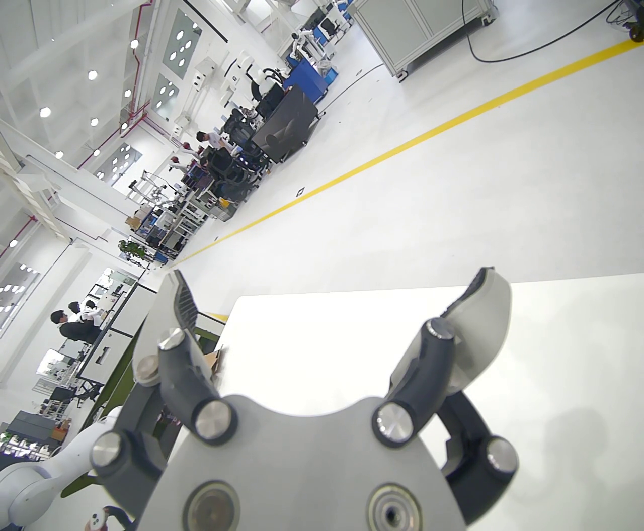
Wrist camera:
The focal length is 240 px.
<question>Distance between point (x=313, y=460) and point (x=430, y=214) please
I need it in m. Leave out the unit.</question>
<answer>1.44</answer>
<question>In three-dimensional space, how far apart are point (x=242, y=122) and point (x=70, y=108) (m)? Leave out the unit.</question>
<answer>5.66</answer>
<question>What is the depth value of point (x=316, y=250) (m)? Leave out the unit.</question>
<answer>1.96</answer>
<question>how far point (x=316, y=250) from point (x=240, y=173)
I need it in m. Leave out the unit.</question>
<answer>2.95</answer>
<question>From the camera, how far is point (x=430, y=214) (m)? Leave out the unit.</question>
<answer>1.32</answer>
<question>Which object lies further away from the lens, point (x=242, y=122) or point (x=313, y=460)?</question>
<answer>point (x=242, y=122)</answer>
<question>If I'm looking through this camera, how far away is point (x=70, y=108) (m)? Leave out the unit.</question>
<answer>5.28</answer>
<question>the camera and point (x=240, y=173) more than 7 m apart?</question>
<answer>No</answer>
